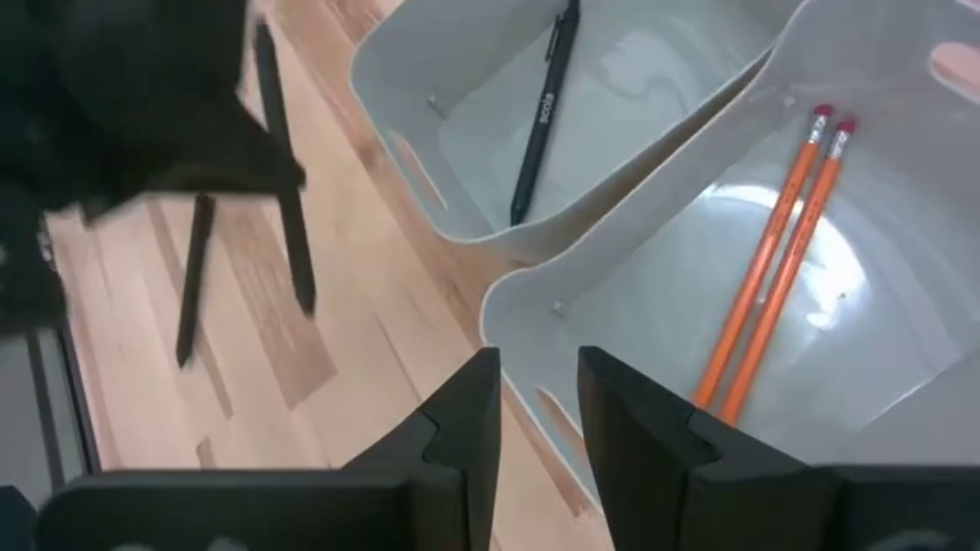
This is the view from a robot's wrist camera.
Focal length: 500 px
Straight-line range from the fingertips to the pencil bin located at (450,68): 23.3cm.
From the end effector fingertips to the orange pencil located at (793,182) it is 18.7cm.
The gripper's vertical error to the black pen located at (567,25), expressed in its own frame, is 9.3cm up.
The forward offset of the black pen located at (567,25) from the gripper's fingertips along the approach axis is 23.1cm.
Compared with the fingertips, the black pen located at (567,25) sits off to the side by 3.4cm right.
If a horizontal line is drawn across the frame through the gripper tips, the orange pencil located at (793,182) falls above it.
